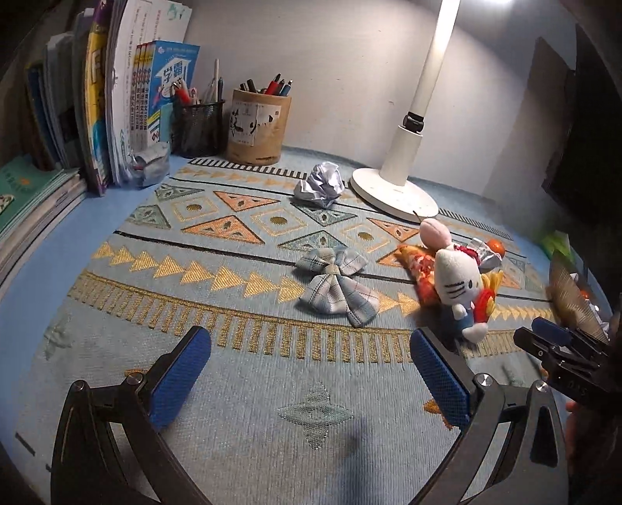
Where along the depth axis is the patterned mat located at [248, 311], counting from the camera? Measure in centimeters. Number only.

16.8

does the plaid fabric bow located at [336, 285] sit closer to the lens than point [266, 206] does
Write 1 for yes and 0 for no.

1

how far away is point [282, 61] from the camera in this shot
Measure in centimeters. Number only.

31.4

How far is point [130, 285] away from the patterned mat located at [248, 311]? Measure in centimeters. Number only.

10.5

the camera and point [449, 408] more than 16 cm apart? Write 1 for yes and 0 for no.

0

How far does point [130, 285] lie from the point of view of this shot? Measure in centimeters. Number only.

15.5

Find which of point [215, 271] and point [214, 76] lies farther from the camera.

point [214, 76]

